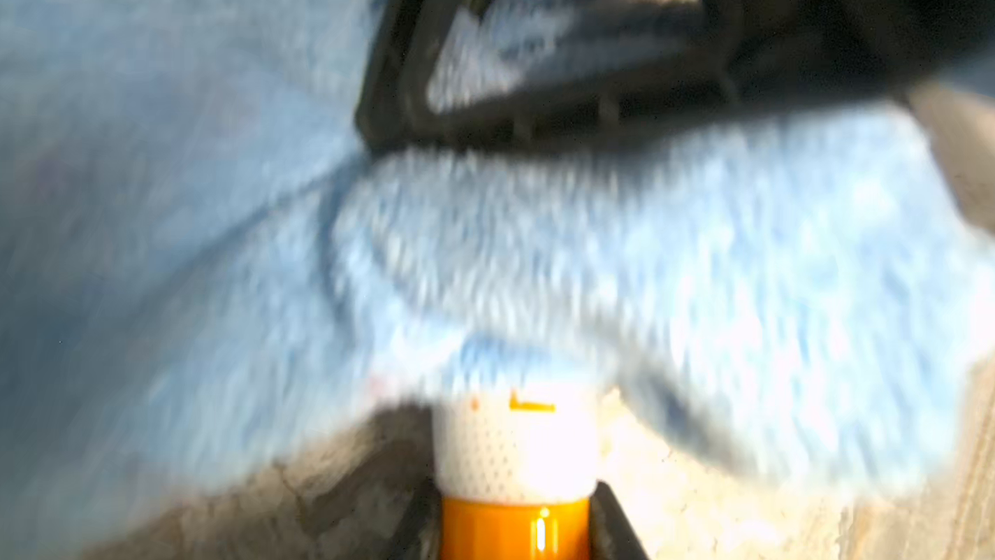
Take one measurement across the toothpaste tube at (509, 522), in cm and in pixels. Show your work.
Actual size ≈ 2.6 cm
Edges: (442, 523), (587, 521)
Size in pixels = sqrt((587 - 442)^2 + (523 - 521)^2) = 145 px
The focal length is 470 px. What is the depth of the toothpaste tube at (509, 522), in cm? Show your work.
Distance from the camera = focal length * actual size / size in pixels = 470 * 2.6 / 145 = 8.4 cm
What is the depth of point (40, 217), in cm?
7.4
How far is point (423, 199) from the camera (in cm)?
7.4
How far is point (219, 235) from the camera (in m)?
0.076
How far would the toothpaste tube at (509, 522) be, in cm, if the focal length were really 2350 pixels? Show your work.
Distance from the camera = focal length * actual size / size in pixels = 2350 * 2.6 / 145 = 42.1 cm
